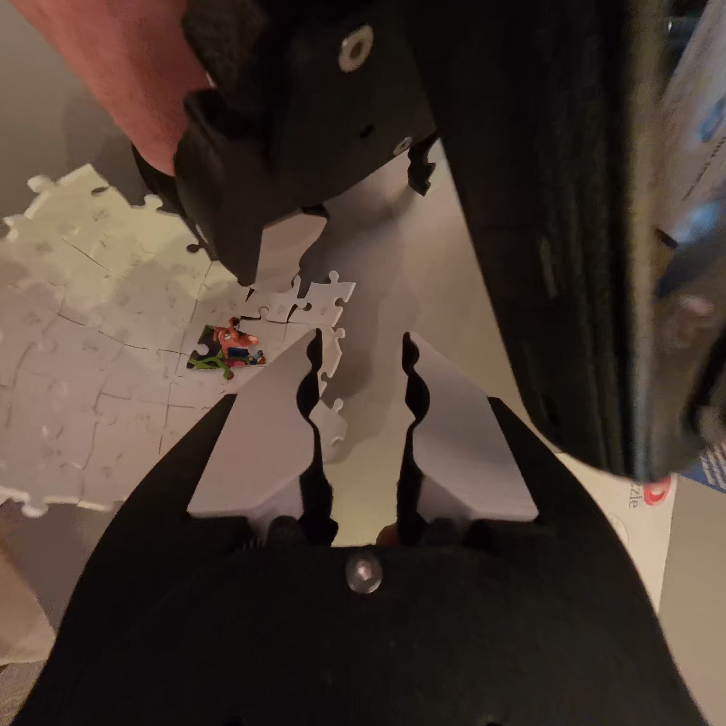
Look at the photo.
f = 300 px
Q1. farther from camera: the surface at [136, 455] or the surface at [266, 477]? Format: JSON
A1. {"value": "surface at [136, 455]"}

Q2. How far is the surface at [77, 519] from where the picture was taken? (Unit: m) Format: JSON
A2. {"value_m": 0.175}

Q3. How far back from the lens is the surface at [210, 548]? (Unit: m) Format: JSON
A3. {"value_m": 0.056}

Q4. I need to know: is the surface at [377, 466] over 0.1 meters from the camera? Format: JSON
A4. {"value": true}

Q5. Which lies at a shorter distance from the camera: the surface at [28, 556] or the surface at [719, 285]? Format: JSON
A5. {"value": "surface at [719, 285]"}

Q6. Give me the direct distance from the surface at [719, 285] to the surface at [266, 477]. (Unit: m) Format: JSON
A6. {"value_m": 0.078}

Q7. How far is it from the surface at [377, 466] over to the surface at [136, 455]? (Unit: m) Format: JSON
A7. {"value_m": 0.129}

